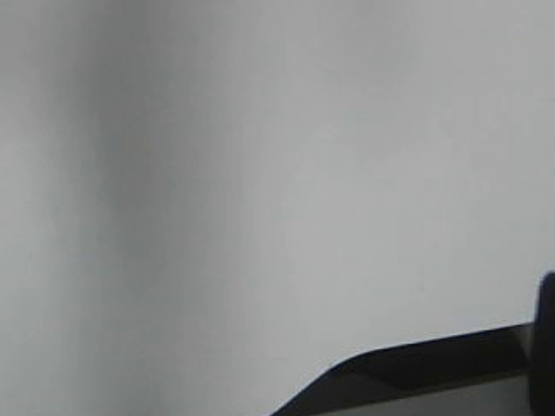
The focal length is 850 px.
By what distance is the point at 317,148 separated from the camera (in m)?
0.31

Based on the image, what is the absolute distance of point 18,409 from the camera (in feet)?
1.02

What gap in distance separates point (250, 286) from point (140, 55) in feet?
0.32

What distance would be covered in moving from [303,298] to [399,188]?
0.181 feet

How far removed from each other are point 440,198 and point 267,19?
0.319 feet

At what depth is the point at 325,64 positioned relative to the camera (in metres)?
0.30

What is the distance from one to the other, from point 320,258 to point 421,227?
0.134ft

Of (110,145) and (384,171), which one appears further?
(384,171)

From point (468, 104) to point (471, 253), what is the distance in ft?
0.20

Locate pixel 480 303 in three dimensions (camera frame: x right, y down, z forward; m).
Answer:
(0.079, 0.037, 0.348)

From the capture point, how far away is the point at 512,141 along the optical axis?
1.084 ft

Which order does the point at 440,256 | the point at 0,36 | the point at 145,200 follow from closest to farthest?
the point at 0,36
the point at 145,200
the point at 440,256

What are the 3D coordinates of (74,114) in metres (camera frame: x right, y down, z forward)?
(-0.070, -0.032, 0.286)

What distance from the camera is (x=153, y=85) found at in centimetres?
29.0

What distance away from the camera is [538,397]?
127mm

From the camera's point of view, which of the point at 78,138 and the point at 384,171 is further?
the point at 384,171

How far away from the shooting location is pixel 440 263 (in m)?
0.34

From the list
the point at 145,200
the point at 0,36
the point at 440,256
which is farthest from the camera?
the point at 440,256

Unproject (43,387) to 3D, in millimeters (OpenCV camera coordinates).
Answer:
(-86, 66, 312)

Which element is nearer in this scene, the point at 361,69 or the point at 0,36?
the point at 0,36

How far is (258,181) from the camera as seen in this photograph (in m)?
0.31

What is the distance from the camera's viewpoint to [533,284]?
35.2 centimetres
